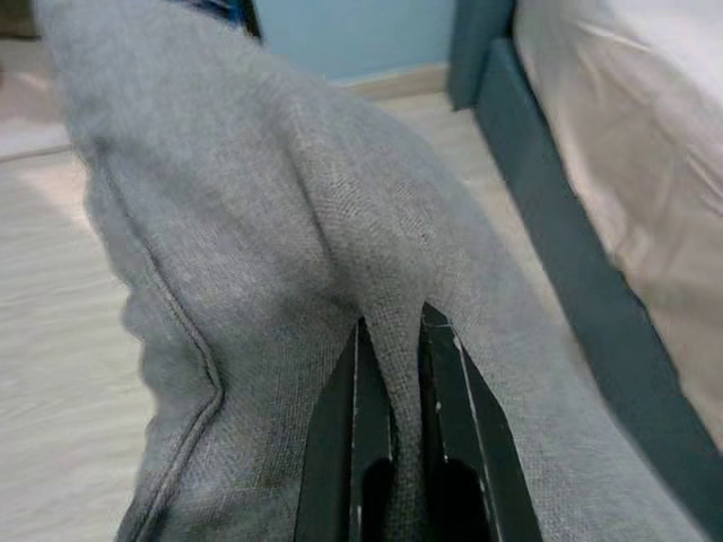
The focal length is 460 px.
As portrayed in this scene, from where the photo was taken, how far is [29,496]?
674 mm

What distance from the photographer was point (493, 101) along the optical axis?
3.028 ft

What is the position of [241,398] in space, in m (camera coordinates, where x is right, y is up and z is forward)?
(-0.030, -0.030, 0.108)

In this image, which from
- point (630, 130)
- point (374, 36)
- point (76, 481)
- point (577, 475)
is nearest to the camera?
point (577, 475)

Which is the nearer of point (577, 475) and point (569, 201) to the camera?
point (577, 475)

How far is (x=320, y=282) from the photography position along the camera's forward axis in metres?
0.109

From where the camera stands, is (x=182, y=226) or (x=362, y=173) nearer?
(x=362, y=173)

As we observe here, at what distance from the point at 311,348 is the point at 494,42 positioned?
92.1 centimetres

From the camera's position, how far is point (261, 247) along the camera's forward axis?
0.380 feet

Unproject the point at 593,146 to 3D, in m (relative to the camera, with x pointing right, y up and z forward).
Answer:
(0.317, 0.174, 0.643)

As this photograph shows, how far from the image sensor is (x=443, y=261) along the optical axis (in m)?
0.108

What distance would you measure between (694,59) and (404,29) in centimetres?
56.2

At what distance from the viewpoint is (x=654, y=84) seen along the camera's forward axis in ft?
1.736

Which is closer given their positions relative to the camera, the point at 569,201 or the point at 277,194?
the point at 277,194

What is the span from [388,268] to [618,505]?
0.237 ft

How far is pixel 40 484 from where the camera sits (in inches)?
26.83

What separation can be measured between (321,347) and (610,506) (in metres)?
0.071

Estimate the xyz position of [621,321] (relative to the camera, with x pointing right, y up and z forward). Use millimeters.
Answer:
(366, -74, 659)

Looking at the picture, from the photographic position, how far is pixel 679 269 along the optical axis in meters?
0.531

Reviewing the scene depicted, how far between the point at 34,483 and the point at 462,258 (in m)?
0.836

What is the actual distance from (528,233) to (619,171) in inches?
11.83

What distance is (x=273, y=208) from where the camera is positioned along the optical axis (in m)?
0.113

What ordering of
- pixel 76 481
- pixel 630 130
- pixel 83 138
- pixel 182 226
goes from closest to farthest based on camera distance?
pixel 182 226 → pixel 83 138 → pixel 630 130 → pixel 76 481
